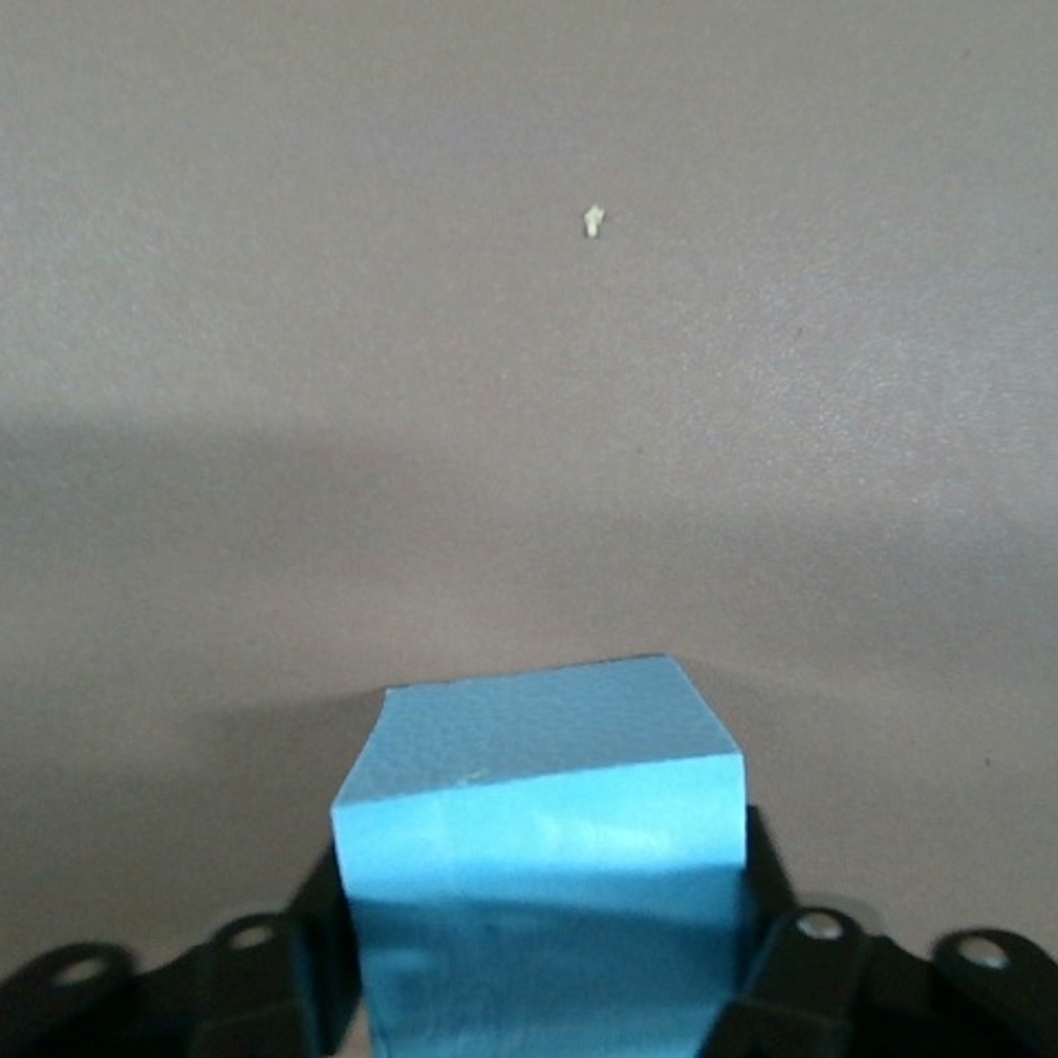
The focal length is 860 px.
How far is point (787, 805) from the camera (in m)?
0.189
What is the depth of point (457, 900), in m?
0.120
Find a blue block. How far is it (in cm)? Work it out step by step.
Pixel: (543, 825)
Opposite edges: (338, 857), (743, 857)
Apparent span = 743 − 338 = 405 px
Actual span ≈ 5.8 cm
Depth = focal length × actual span ÷ apparent span = 860 × 5.8 ÷ 405 = 12.3 cm
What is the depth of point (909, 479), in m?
0.185
